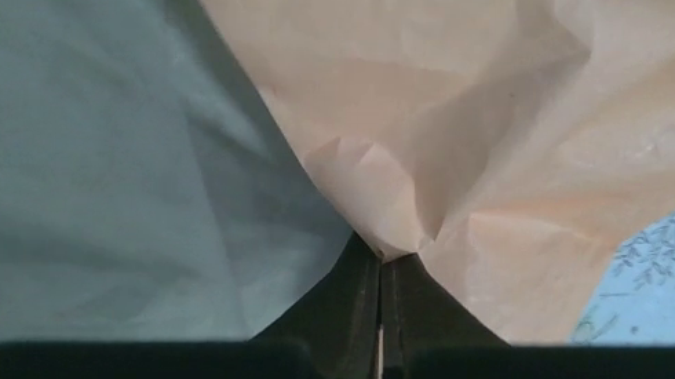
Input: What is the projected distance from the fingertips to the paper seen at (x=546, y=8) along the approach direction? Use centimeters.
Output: 2.5
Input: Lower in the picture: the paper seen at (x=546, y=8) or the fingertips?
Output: the fingertips
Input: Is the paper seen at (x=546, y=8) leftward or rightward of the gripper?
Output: right
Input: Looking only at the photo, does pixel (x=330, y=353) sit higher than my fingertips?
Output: no
